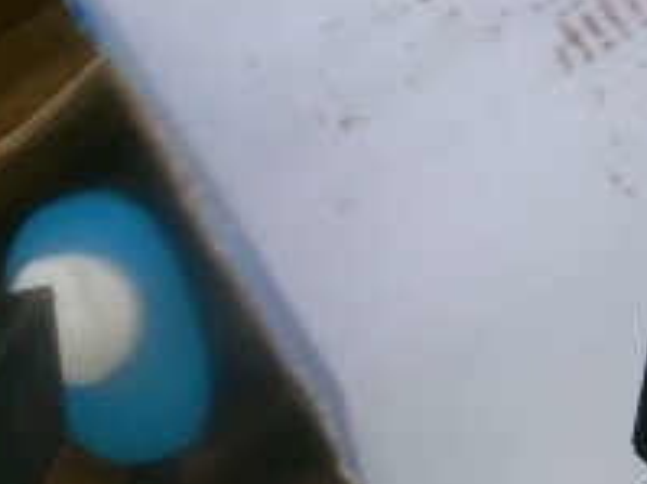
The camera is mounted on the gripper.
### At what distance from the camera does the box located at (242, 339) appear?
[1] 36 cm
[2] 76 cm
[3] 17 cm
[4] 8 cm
1

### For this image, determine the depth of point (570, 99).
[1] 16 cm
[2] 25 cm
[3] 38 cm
3

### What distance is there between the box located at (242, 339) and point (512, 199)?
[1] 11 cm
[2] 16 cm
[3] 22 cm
2

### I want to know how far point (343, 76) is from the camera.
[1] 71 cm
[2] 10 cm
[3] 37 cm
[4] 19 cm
3

